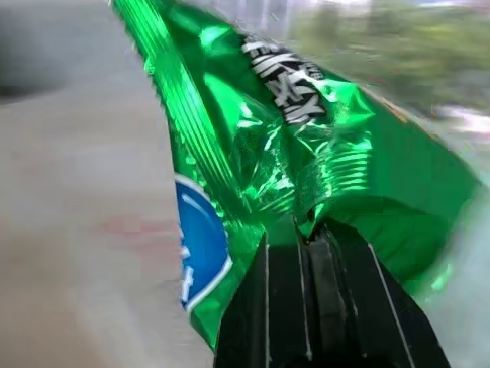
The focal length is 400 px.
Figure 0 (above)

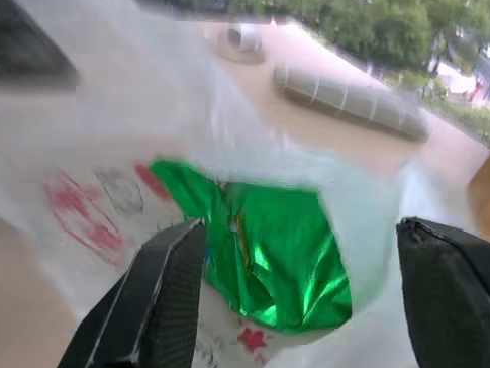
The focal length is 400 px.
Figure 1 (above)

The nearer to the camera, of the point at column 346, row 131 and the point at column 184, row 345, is the point at column 184, row 345.
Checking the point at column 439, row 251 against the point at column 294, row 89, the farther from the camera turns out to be the point at column 294, row 89.
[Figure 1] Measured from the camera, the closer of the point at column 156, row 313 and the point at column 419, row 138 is the point at column 156, row 313.
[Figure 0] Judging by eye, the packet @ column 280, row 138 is 0.108 meters from the camera.
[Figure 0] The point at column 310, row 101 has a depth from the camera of 0.107 meters.
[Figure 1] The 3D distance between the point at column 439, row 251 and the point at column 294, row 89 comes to 0.454 meters.
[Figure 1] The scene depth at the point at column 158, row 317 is 0.065 meters.
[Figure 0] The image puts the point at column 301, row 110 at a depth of 0.108 meters.
